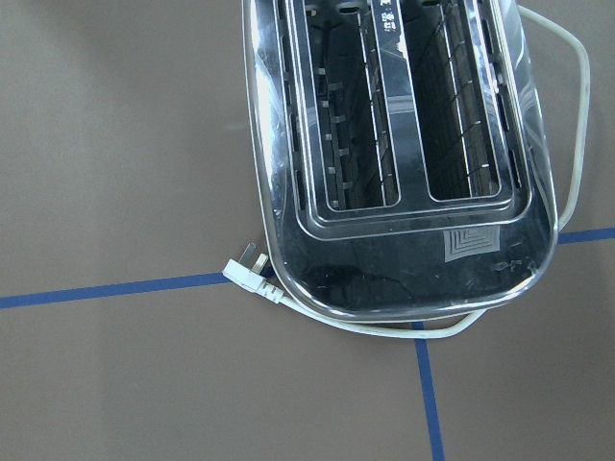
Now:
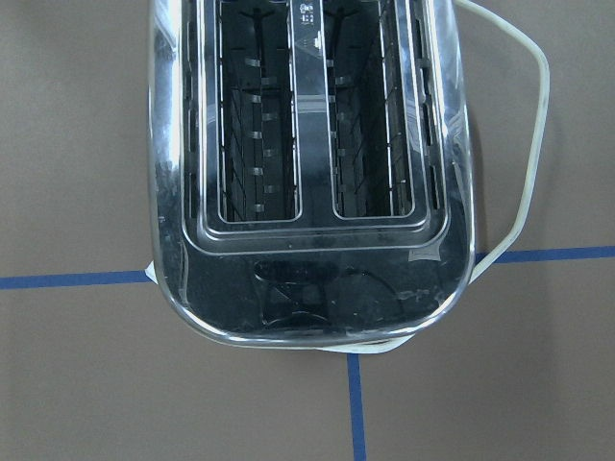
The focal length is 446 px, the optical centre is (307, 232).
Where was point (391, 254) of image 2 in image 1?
[484, 230]
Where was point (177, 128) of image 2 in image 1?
[283, 131]
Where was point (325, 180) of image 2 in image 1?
[418, 168]
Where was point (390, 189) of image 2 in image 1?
[467, 175]
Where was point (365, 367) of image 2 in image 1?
[433, 351]
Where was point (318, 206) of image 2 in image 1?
[414, 191]
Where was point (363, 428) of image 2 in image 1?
[436, 410]
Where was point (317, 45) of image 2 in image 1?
[400, 49]
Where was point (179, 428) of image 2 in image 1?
[262, 419]
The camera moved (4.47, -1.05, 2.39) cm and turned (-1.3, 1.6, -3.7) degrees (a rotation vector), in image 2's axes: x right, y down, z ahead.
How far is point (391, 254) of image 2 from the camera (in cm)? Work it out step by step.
Match in image 1: (484, 230)
Lens distortion: small
With the camera's turn undone = (484, 230) rotated by (1.3, -1.6, 3.7) degrees = (470, 231)
Disparity in x = 470 − 391 = 79 px
Pixels from centre = 470 − 307 = 163 px
Depth = (focal length × move right − pixels from centre × move ahead) / disparity = (446 × 4.47 − 163 × 2.39) / 79 = (1993.62 − 389.57) / 79 = 1604.05 / 79 = 20.3 cm
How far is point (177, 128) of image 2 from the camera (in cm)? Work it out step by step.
Match in image 1: (283, 131)
Lens distortion: small
With the camera's turn undone = (283, 131) rotated by (1.3, -1.6, 3.7) degrees = (277, 118)
Disparity in x = 277 − 177 = 100 px
Pixels from centre = 277 − 307 = -30 px
Depth = (focal length × move right − pixels from centre × move ahead) / disparity = (446 × 4.47 − (-30) × 2.39) / 100 = (1993.62 − (-71.7)) / 100 = 2065.32 / 100 = 20.7 cm
